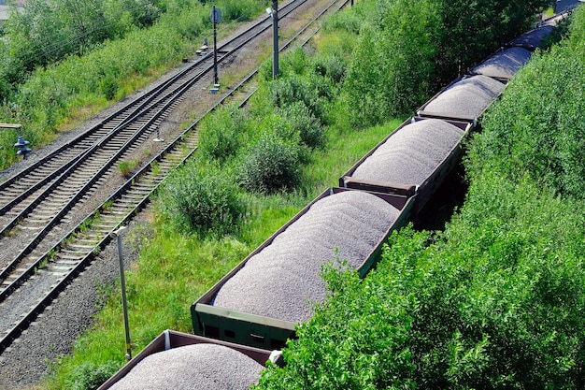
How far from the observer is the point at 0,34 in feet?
146

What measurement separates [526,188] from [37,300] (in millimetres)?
11649

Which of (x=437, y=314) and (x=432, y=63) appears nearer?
(x=437, y=314)

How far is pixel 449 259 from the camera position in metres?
7.68

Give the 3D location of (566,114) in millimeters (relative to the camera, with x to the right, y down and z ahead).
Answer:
(7125, -2088, 15070)

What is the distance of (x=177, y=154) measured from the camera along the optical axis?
72.9ft

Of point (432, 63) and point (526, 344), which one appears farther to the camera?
point (432, 63)

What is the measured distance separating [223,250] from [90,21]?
96.0 feet

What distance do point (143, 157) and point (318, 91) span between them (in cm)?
935

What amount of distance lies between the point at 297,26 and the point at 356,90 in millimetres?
19385

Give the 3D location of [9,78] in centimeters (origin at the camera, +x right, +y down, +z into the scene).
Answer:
(-1569, -648, 3219)

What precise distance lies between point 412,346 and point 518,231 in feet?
9.37

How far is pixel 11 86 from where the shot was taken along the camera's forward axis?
3000 centimetres

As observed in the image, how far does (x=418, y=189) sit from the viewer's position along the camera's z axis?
560 inches

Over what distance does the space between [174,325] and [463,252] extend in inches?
275

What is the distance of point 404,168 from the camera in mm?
15289

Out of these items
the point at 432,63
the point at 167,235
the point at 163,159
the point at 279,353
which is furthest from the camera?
the point at 432,63

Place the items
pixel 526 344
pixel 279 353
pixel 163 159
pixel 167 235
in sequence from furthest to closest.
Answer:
pixel 163 159, pixel 167 235, pixel 279 353, pixel 526 344

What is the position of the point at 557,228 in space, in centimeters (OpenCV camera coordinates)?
(467, 59, 1022)

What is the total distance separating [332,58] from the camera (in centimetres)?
3053

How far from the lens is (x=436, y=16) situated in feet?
84.4

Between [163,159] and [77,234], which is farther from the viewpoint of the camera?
[163,159]

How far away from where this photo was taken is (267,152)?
1905cm
